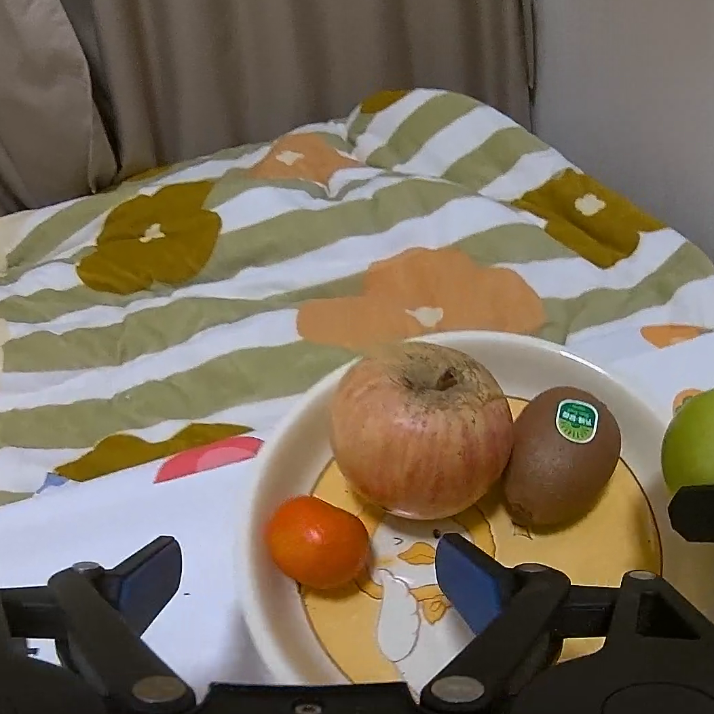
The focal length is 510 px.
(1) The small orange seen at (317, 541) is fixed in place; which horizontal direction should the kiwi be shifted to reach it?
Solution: left
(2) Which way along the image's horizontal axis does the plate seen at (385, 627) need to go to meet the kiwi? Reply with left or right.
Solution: right
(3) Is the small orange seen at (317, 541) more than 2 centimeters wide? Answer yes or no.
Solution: Yes.
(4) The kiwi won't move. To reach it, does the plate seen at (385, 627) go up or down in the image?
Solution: up
